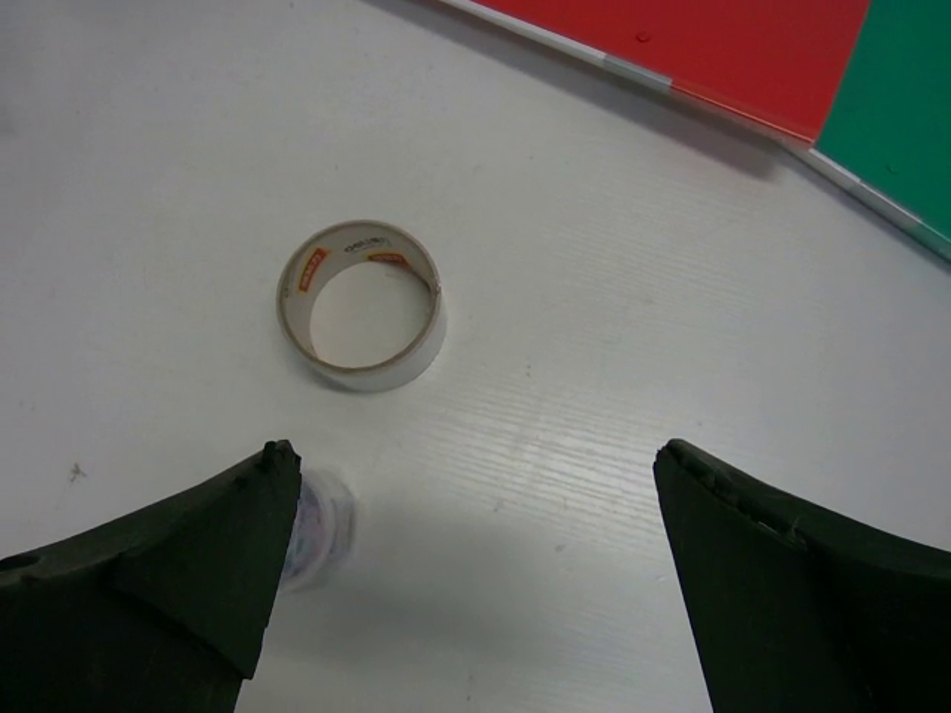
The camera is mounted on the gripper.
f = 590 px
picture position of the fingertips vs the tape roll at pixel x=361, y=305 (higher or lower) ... lower
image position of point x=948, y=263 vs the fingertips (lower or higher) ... higher
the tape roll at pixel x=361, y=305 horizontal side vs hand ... left
